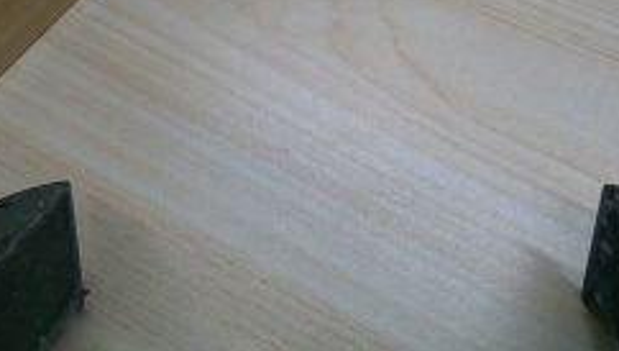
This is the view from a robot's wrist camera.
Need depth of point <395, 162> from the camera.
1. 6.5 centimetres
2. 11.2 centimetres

2

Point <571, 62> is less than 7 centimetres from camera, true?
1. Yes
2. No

2

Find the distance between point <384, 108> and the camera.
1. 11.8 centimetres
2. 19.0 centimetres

1

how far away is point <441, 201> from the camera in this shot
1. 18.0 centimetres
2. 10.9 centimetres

2

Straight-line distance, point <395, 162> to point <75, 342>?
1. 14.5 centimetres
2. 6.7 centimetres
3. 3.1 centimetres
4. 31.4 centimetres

2

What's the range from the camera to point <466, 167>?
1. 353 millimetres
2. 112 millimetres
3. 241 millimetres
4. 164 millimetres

2

